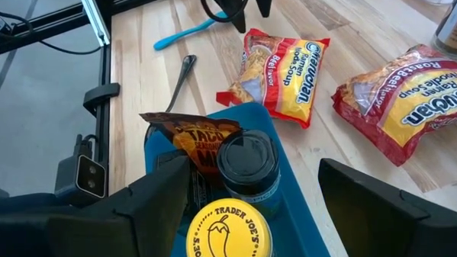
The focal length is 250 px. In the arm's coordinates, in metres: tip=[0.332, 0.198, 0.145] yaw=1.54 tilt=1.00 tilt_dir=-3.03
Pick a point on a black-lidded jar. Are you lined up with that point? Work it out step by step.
Black-lidded jar: pixel (249, 166)
Spot straight below the gripper: (278, 239)
Error right in the image ≈ -0.010 m
Error up in the image ≈ 0.027 m
Image right, in the arm's axes = (cos(yaw), sin(yaw)) = (cos(1.54), sin(1.54)) = (0.031, 1.000)
Image up, in the arm's axes = (-sin(yaw), cos(yaw)) = (-1.000, 0.031)
Move = error right * image right + error up * image up = -0.010 * (0.031, 1.000) + 0.027 * (-1.000, 0.031) = (-0.027, -0.009) m
New position = tip + move = (0.332, 0.198) + (-0.027, -0.009) = (0.305, 0.189) m
Distance to move = sqrt((-0.027)^2 + (-0.009)^2) = 0.028 m
Lined up (within 0.02 m)? 0.028 >= 0.02, so no
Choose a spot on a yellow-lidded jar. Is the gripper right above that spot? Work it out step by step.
Yellow-lidded jar: pixel (228, 231)
Spot straight below the gripper: (278, 239)
Error right in the image ≈ -0.023 m
Error up in the image ≈ -0.016 m (measured parallel to the ground, though from here the point appears above the landing spot)
Image right, in the arm's axes = (cos(yaw), sin(yaw)) = (cos(1.54), sin(1.54)) = (0.031, 1.000)
Image up, in the arm's axes = (-sin(yaw), cos(yaw)) = (-1.000, 0.031)
Move = error right * image right + error up * image up = -0.023 * (0.031, 1.000) + (-0.016) * (-1.000, 0.031) = (0.015, -0.023) m
New position = tip + move = (0.332, 0.198) + (0.015, -0.023) = (0.347, 0.175) m
Distance to move = sqrt(0.015^2 + (-0.023)^2) = 0.027 m
Lined up (within 0.02 m)? 0.027 >= 0.02, so no
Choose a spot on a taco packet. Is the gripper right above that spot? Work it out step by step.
Taco packet: pixel (190, 136)
Spot straight below the gripper: (278, 239)
Error right in the image ≈ -0.061 m
Error up in the image ≈ 0.066 m
Image right, in the arm's axes = (cos(yaw), sin(yaw)) = (cos(1.54), sin(1.54)) = (0.031, 1.000)
Image up, in the arm's axes = (-sin(yaw), cos(yaw)) = (-1.000, 0.031)
Move = error right * image right + error up * image up = -0.061 * (0.031, 1.000) + 0.066 * (-1.000, 0.031) = (-0.068, -0.059) m
New position = tip + move = (0.332, 0.198) + (-0.068, -0.059) = (0.264, 0.139) m
Distance to move = sqrt((-0.068)^2 + (-0.059)^2) = 0.090 m
Lined up (within 0.02 m)? 0.090 >= 0.02, so no
